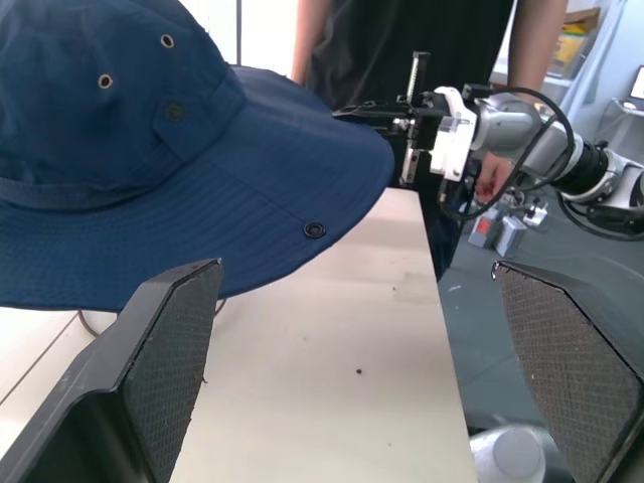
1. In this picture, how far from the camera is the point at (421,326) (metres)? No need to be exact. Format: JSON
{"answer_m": 0.47}
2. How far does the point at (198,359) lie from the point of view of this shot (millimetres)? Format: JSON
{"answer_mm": 86}
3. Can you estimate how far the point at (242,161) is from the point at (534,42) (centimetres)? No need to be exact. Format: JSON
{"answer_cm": 82}
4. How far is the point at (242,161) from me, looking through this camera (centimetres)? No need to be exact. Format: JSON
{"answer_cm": 21}
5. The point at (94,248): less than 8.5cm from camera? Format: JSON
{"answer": false}
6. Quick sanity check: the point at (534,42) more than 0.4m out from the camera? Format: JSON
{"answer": true}
